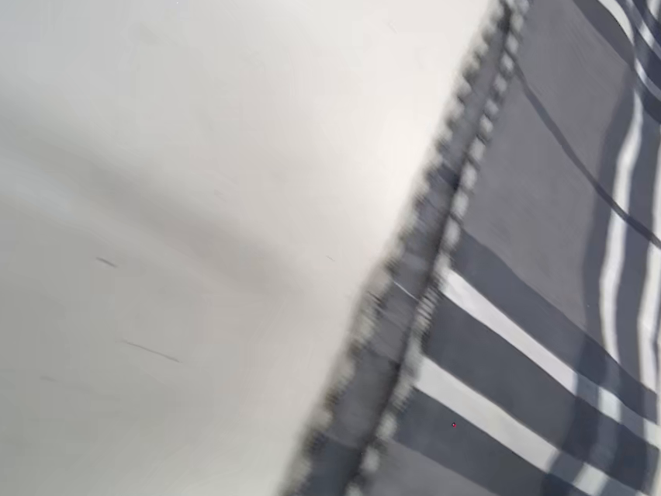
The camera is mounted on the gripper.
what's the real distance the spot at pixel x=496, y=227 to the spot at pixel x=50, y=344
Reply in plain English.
The distance of the spot at pixel x=496, y=227 from the spot at pixel x=50, y=344 is about 190 mm.
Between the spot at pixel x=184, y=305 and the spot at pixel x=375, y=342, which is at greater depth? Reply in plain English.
Between the spot at pixel x=184, y=305 and the spot at pixel x=375, y=342, the one lying at greater depth is the spot at pixel x=375, y=342.
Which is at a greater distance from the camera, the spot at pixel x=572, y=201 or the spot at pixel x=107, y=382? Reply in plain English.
Of the pair the spot at pixel x=572, y=201 and the spot at pixel x=107, y=382, the one farther out is the spot at pixel x=572, y=201.
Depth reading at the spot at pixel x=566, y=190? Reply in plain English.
The photo places the spot at pixel x=566, y=190 at a depth of 302 mm.
